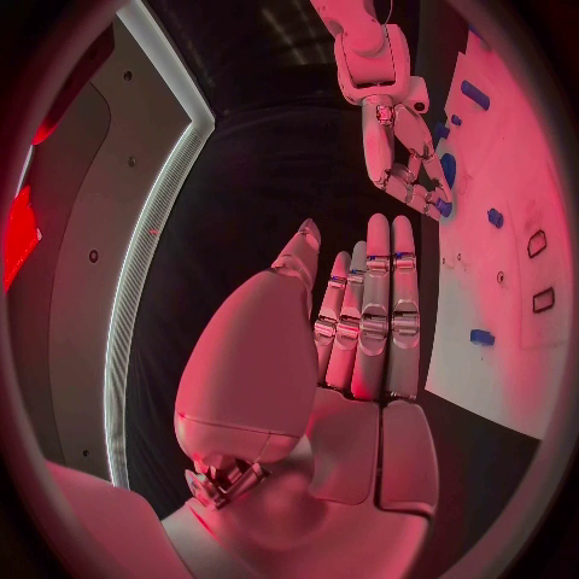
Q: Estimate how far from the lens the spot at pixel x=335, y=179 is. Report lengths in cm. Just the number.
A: 62.8
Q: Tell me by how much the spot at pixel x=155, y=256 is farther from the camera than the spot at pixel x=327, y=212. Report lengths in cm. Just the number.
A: 36.6
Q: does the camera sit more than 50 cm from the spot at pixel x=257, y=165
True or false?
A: true
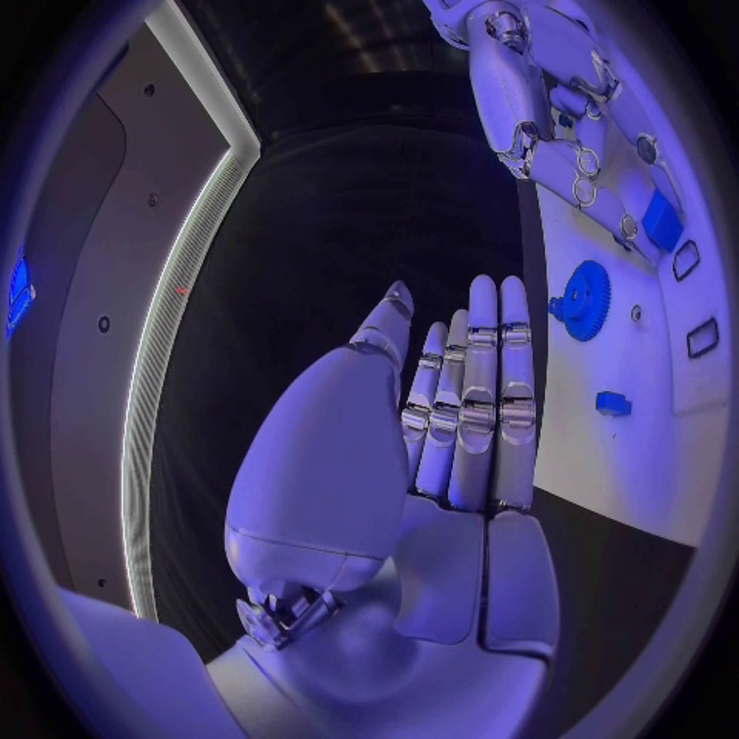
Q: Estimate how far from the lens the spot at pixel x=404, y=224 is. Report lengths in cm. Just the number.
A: 61.2
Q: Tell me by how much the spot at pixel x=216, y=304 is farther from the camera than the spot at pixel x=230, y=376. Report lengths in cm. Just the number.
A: 12.0
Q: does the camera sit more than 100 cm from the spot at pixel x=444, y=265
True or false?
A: false
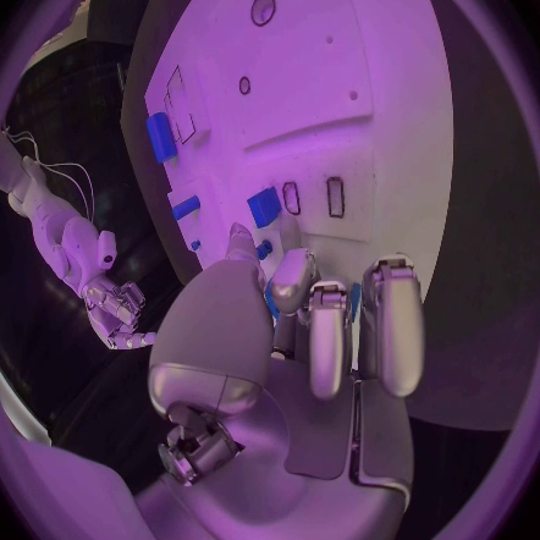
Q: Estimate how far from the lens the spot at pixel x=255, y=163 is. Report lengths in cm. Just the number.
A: 14.0
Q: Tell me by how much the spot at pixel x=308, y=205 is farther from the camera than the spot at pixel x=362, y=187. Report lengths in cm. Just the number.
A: 3.0
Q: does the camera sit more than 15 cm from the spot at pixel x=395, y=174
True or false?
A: false
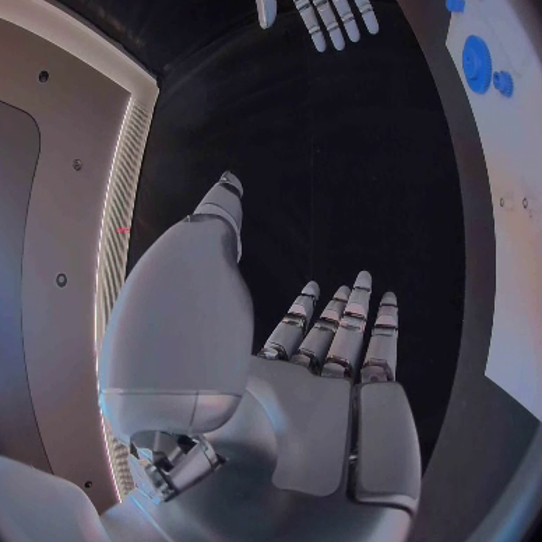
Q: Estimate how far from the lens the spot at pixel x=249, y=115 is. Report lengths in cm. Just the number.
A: 62.1
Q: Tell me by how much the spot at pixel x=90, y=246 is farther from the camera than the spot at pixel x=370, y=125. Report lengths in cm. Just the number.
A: 42.4
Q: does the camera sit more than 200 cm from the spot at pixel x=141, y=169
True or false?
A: false
